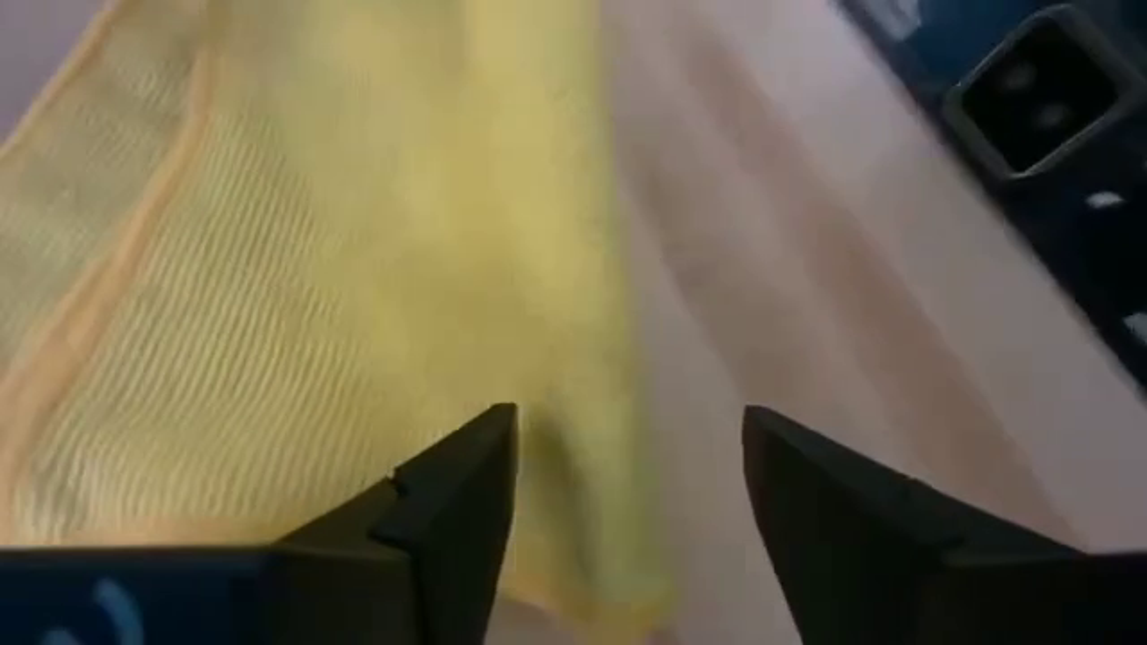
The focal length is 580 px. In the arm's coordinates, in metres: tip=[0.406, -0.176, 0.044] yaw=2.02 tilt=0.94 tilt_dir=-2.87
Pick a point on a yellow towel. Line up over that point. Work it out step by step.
Yellow towel: at (312, 267)
Going straight down, the gripper lands at: (596, 475)
Gap right in the image ≈ -0.071 m
Gap up in the image ≈ 0.044 m
Image right, in the arm's axes = (cos(yaw), sin(yaw)) = (cos(2.02), sin(2.02)) = (-0.434, 0.901)
Image up, in the arm's axes = (-sin(yaw), cos(yaw)) = (-0.901, -0.434)
Move = gap right · image right + gap up · image up = -0.071 · (-0.434, 0.901) + 0.044 · (-0.901, -0.434) = (-0.009, -0.083) m
New position = tip + move = (0.406, -0.176) + (-0.009, -0.083) = (0.397, -0.259) m
Length of the move = √((-0.009)² + (-0.083)²) = 0.083 m
Already lined up (within 0.02 m)? 0.083 ≥ 0.02, so no
